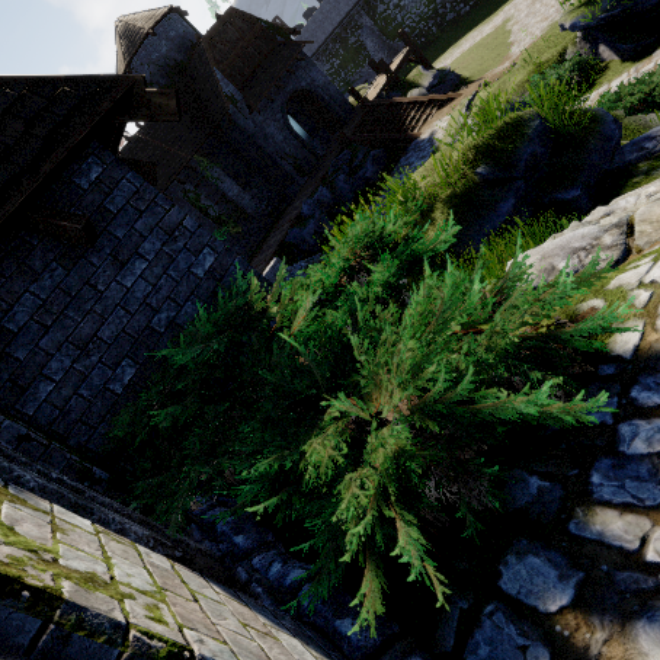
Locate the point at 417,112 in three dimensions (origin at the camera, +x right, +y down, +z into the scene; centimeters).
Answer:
(475, -1197, 2634)

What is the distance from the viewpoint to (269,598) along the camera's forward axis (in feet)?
8.60

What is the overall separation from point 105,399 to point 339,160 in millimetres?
22381

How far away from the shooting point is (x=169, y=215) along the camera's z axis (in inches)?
206

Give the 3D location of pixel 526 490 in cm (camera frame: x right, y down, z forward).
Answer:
(91, 75, 221)

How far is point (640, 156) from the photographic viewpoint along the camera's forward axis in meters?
6.57

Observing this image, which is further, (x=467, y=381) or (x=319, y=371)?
(x=319, y=371)

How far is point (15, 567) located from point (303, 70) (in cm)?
3177

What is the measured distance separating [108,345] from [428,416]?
380 centimetres

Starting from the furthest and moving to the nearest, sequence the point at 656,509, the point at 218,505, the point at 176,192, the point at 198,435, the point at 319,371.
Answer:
the point at 176,192, the point at 218,505, the point at 198,435, the point at 319,371, the point at 656,509

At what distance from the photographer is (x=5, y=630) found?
36.4 inches

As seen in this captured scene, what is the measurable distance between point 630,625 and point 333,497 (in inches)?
48.4

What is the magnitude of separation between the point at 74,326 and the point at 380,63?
28925mm

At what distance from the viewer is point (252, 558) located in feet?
10.3

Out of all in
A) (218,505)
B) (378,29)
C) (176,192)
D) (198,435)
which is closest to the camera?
(198,435)

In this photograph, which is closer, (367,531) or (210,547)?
(367,531)

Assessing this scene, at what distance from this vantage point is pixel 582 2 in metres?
13.5

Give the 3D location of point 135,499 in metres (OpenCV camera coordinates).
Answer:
(-1.55, 1.35, 3.58)

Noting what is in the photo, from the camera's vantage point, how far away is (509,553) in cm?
203

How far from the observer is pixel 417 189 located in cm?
788

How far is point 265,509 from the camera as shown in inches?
145

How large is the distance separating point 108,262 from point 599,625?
4.91 m

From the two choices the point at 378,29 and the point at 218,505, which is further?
the point at 378,29
